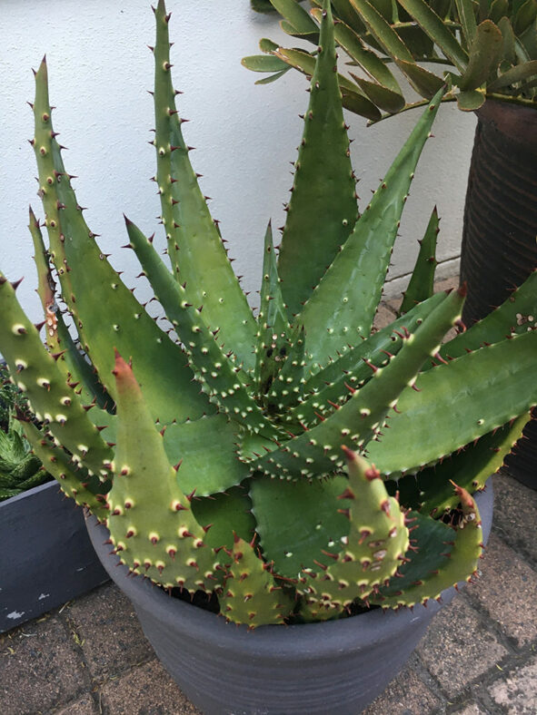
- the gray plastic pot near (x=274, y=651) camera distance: 94cm
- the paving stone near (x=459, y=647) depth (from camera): 128cm
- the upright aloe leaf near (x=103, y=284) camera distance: 102cm
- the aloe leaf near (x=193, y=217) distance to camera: 106cm
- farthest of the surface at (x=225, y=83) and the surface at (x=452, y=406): The surface at (x=225, y=83)
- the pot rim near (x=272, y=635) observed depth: 94cm
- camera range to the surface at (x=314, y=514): 96cm
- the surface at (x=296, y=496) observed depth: 97cm
